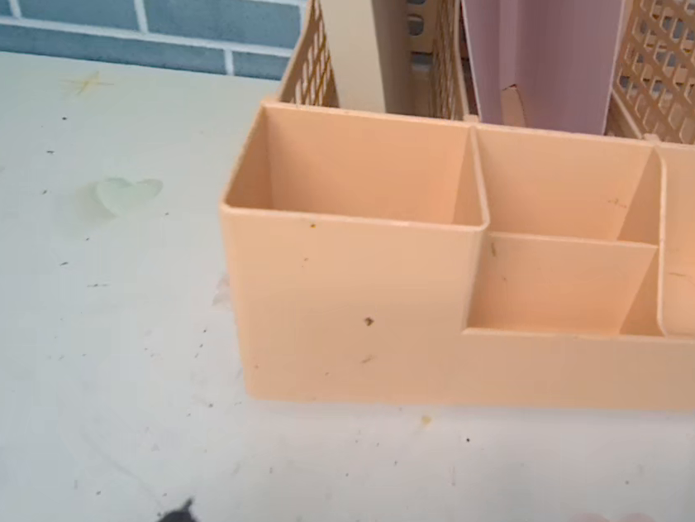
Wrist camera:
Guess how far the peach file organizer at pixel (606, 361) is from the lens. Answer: 21.2 cm.
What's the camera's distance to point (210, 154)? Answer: 37.8 cm.
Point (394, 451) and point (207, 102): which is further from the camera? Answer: Point (207, 102).
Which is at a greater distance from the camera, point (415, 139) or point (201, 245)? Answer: Point (201, 245).
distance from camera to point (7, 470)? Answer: 22.8 cm.
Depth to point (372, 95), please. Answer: 22.5 cm.
